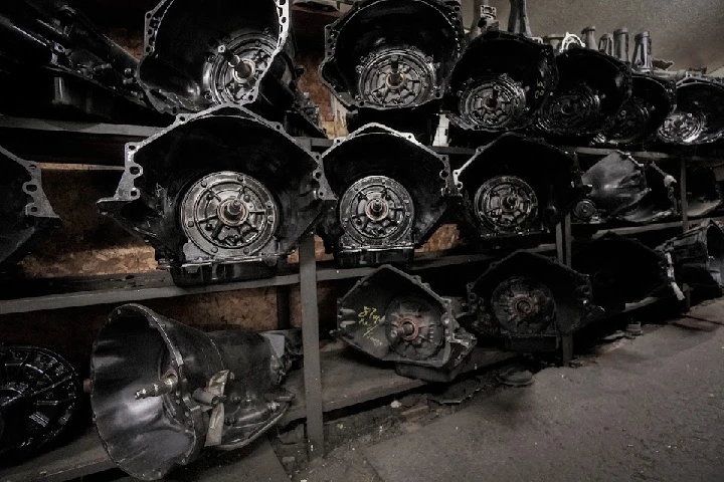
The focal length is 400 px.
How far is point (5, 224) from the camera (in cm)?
77.1
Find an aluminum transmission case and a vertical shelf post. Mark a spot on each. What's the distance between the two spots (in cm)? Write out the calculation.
Aluminum transmission case: at (219, 196), depth ~ 91.4 cm
Vertical shelf post: at (311, 349), depth ~ 95.7 cm
Difference across the image ~ 41.9 cm
Depth difference = 95.7 - 91.4 = 4.3 cm
Straight-line distance = sqrt(difference across the image**2 + depth difference**2) = sqrt(41.9**2 + 4.3**2) = 42.1 cm
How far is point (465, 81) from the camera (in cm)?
122.7
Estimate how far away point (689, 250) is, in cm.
142.8
